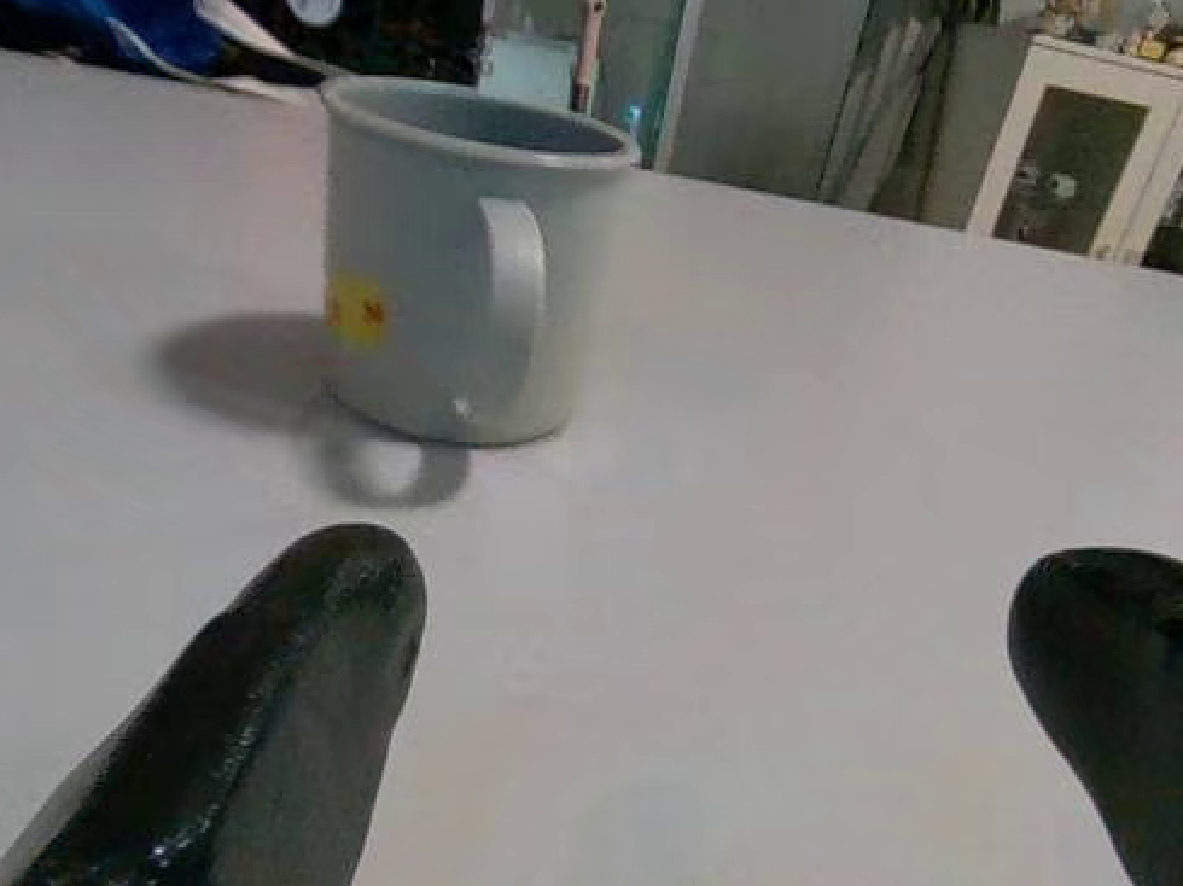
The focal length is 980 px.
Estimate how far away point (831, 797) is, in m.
0.175
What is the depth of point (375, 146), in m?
0.231
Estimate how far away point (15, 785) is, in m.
0.145
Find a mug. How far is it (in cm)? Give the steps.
Position in the image: (469, 203)
Endpoints: (326, 234), (603, 301)
Apparent size = √((603 − 326)² + (301 − 234)²) = 285 px
Real size ≈ 7.3 cm
Distance from the camera = focal length × real size / apparent size = 980 × 7.3 / 285 = 25.1 cm
